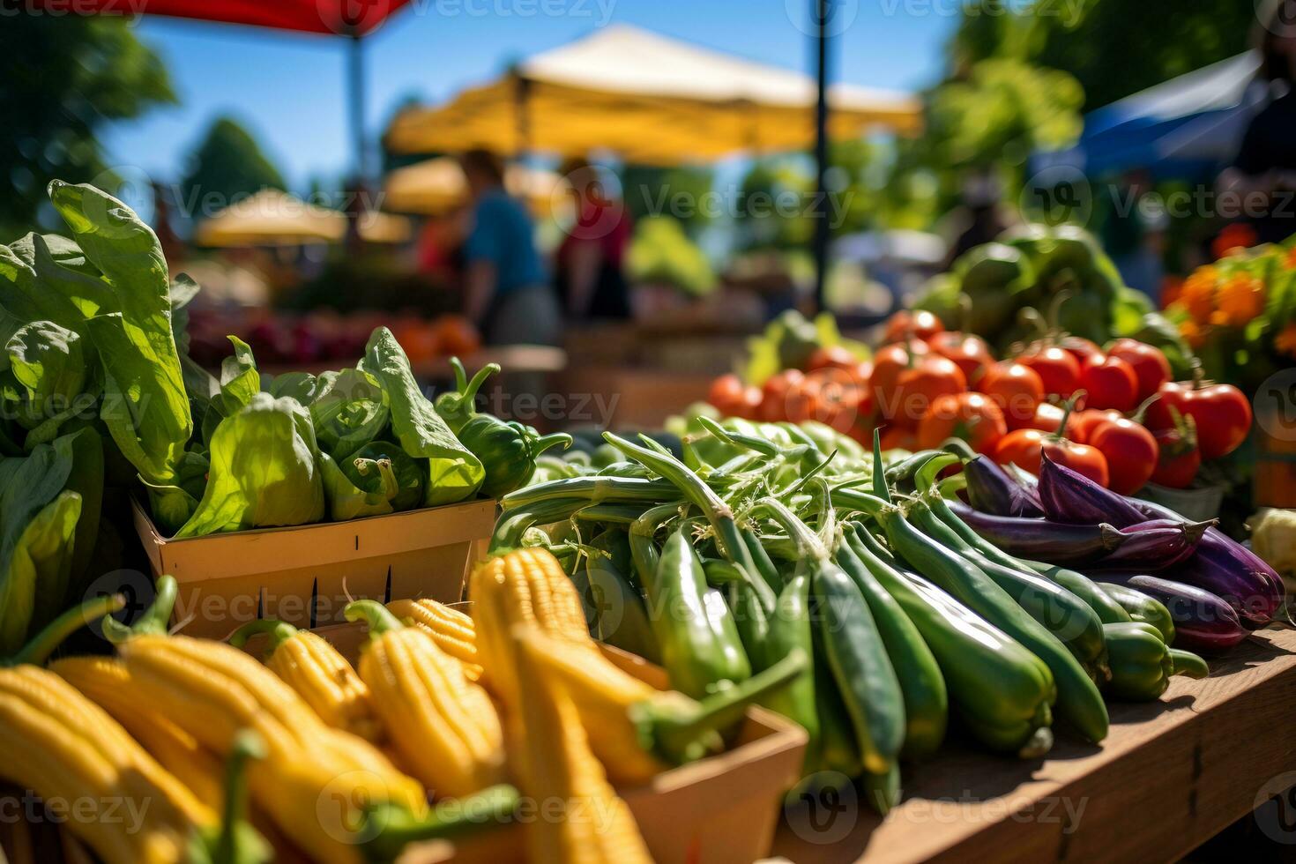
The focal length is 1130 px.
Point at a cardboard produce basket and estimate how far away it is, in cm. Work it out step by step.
Position in the image: (315, 563)
Endpoints: (154, 577), (488, 535)
Size in the image = √((488 − 154)² + (577 − 535)²) = 337 px
Actual size ≈ 22.8 cm
Depth = focal length × actual size ÷ size in the image = 1130 × 22.8 ÷ 337 = 76.5 cm
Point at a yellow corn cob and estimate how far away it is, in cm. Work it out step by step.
Position in the image: (429, 706)
Endpoints: (359, 602), (484, 786)
Size in the image = √((484 − 359)² + (786 − 602)²) = 222 px
Actual size ≈ 11.6 cm
Depth = focal length × actual size ÷ size in the image = 1130 × 11.6 ÷ 222 = 59.0 cm
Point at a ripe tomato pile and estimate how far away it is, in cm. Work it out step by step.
Position in the image: (1012, 400)
Endpoints: (721, 377), (1249, 424)
Size in the image = √((1249 − 721)² + (424 − 377)²) = 530 px
Actual size ≈ 53.1 cm
Depth = focal length × actual size ÷ size in the image = 1130 × 53.1 ÷ 530 = 113.2 cm
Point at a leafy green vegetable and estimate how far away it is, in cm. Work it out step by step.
Position in the image: (132, 331)
Endpoints: (99, 190), (166, 483)
Size in the image = √((166 − 99)² + (483 − 190)²) = 301 px
Actual size ≈ 20.1 cm
Depth = focal length × actual size ÷ size in the image = 1130 × 20.1 ÷ 301 = 75.5 cm
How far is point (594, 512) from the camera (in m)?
0.801
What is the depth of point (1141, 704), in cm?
77.6
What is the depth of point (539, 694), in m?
0.549
